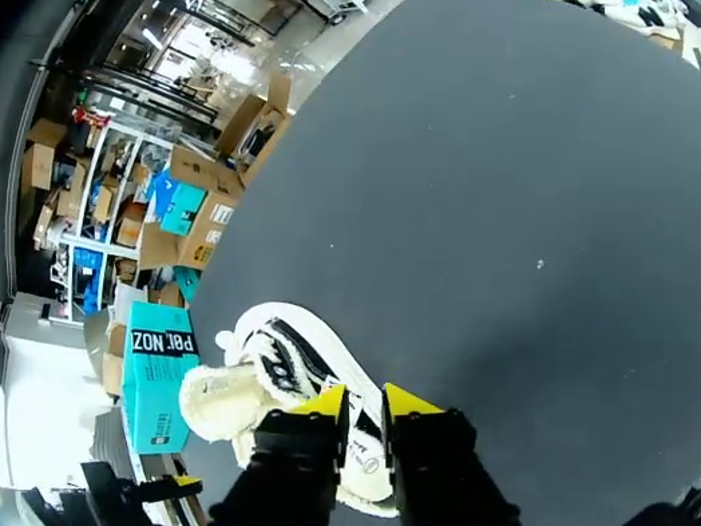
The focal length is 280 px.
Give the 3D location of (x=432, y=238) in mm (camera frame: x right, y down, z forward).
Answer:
(69, -21, 229)

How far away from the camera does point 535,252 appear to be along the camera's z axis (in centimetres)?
17.1

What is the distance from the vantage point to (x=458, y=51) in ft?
0.820

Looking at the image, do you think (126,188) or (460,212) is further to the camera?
(126,188)

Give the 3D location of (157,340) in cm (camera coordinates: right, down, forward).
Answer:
(-38.0, 14.5, 44.0)

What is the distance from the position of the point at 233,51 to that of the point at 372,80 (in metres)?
4.599

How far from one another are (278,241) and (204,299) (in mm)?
269

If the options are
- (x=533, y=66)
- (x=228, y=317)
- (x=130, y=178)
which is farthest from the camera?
(x=130, y=178)

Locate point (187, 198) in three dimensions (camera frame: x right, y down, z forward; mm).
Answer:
(-819, -330, 1224)

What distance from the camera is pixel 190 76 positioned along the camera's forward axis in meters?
3.139

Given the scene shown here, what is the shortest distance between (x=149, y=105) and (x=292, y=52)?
6.467 ft

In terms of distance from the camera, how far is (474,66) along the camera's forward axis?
233 millimetres

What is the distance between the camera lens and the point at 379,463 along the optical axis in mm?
177

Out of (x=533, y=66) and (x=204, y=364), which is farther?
(x=204, y=364)

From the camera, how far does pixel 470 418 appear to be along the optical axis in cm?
17.4

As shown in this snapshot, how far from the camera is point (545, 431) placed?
13.5 centimetres

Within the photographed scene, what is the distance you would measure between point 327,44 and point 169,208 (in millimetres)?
2246

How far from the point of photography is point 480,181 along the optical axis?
210 mm

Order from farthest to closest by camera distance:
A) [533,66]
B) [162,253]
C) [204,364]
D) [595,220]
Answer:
1. [162,253]
2. [204,364]
3. [533,66]
4. [595,220]

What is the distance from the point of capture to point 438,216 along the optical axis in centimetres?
23.0

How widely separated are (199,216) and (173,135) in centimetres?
133.6

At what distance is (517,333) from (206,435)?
252mm

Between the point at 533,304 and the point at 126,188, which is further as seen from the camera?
the point at 126,188
